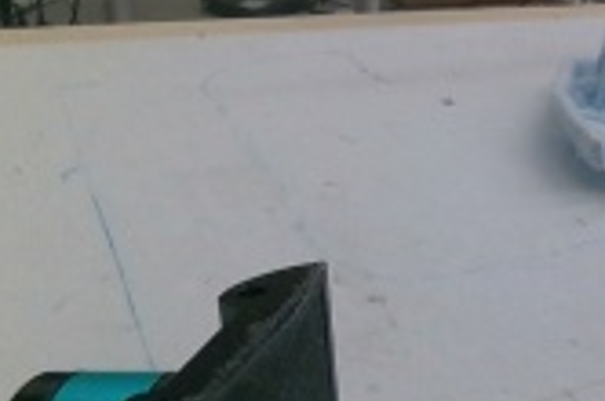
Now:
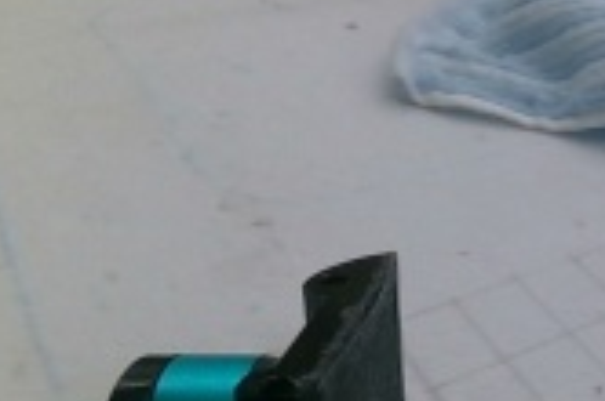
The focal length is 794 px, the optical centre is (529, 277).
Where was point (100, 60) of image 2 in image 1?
[213, 123]
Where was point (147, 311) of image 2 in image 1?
hidden
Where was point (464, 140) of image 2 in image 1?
[565, 224]
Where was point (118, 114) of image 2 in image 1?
[233, 179]
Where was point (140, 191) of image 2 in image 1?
[257, 258]
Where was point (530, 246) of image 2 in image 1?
out of view
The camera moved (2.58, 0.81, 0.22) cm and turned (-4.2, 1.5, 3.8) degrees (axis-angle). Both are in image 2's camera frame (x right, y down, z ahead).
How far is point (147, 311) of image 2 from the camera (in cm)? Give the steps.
In image 1: hidden, so can't triangulate
Depth: about 19.2 cm
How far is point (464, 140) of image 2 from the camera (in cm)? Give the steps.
In image 1: (565, 224)
Lens distortion: small
Without the rotation = (565, 224) rotated by (4.2, -1.5, -3.8) degrees = (539, 164)
Disparity in x = 539 - 464 = 75 px
Pixels from centre = 539 - 529 = 10 px
Depth = (focal length * move right - pixels from centre * move ahead) / disparity = (794 * 2.58 - 10 * 0.22) / 75 = (2048.52 - 2.2) / 75 = 2046.32 / 75 = 27.3 cm
